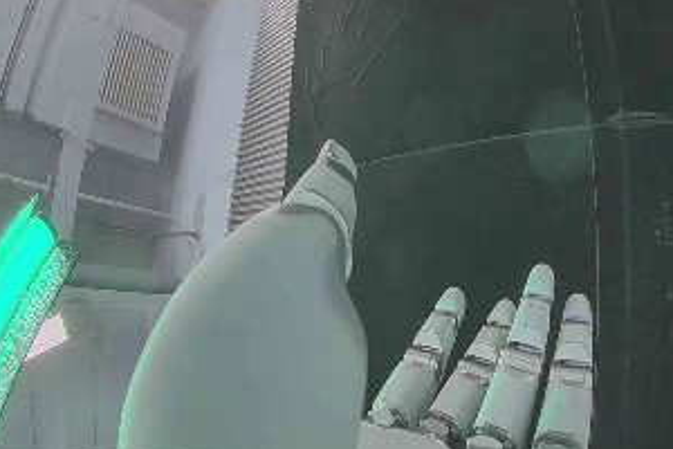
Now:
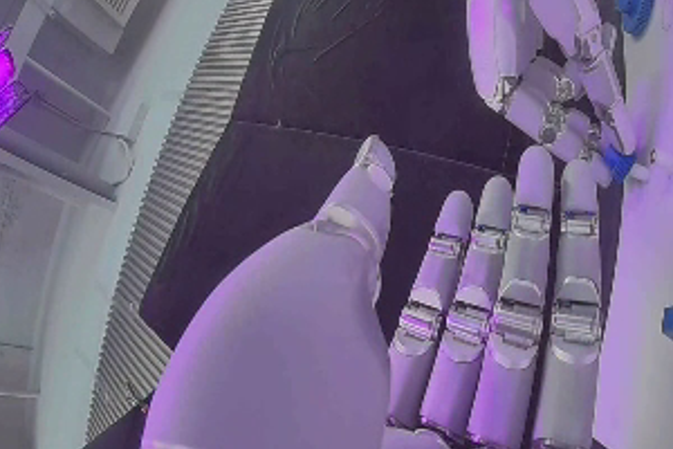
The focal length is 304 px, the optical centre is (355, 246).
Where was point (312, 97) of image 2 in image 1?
[363, 126]
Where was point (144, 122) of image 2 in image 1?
[205, 211]
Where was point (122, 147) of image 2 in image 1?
[189, 242]
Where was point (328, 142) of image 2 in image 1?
[393, 166]
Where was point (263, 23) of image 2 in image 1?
[291, 73]
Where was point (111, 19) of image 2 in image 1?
[147, 129]
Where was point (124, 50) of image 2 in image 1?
[168, 152]
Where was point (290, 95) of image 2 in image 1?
[339, 133]
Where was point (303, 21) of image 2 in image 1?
[331, 53]
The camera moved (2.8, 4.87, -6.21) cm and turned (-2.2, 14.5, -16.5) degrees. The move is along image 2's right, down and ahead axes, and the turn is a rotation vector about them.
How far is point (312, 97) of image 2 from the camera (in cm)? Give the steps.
Match in image 1: (363, 126)
Lens distortion: too large to triangulate
Estimated depth ≈ 96.5 cm
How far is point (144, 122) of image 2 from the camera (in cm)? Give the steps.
Match in image 1: (205, 211)
Lens distortion: too large to triangulate
Estimated depth ≈ 152.2 cm
